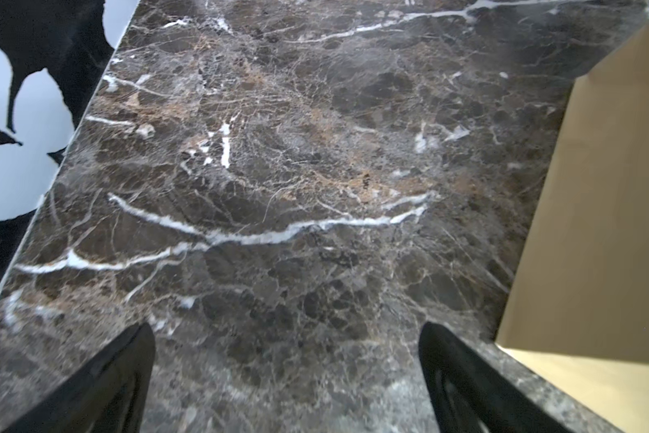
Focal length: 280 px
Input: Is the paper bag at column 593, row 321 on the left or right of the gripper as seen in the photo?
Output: right
